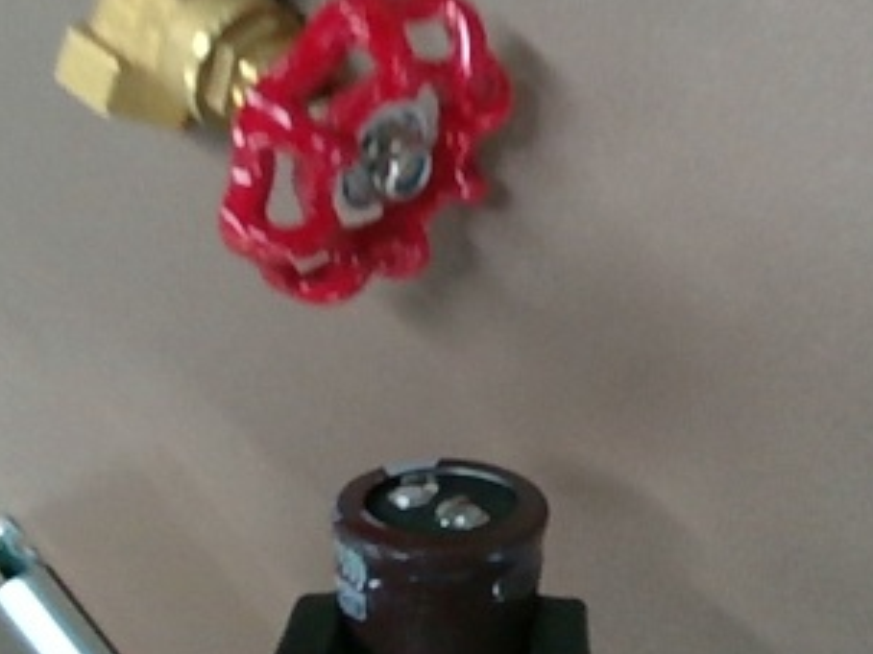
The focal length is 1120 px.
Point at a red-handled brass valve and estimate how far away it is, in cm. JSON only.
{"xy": [355, 122], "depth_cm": 15.2}
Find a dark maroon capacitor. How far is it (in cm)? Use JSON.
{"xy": [436, 540], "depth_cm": 14.5}
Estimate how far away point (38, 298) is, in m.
0.23
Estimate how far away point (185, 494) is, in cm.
22.5
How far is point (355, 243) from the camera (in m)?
0.17
